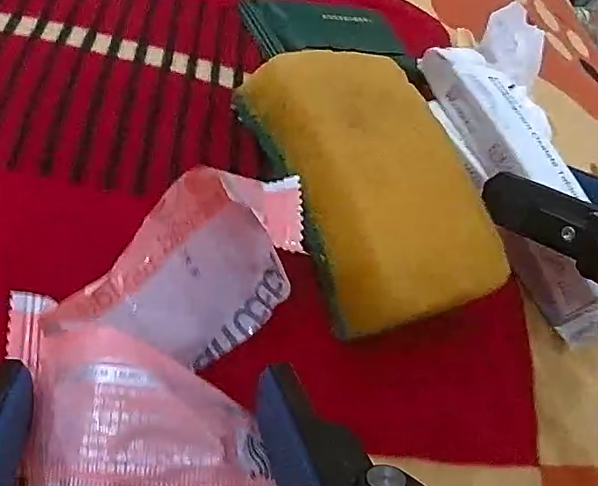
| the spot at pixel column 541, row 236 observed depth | 6.9 in |
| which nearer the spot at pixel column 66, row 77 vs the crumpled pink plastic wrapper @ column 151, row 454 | the crumpled pink plastic wrapper @ column 151, row 454 |
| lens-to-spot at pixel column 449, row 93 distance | 8.5 in |
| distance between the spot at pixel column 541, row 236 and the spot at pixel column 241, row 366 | 4.4 in |
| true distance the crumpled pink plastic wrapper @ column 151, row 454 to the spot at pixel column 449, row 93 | 7.1 in |
